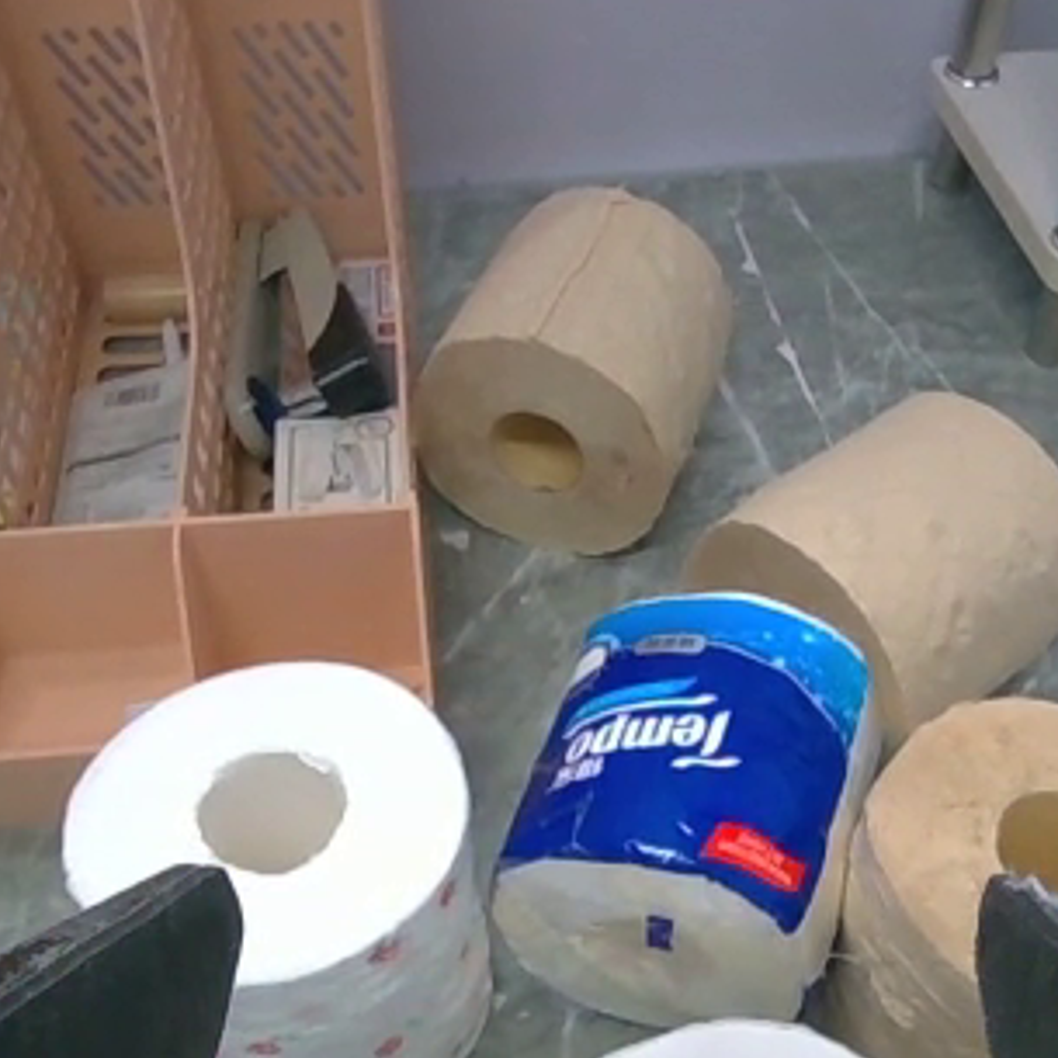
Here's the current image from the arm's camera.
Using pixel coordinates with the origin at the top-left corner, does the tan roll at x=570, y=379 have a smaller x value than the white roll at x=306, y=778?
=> no
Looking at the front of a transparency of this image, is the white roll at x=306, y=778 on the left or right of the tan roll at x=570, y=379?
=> left
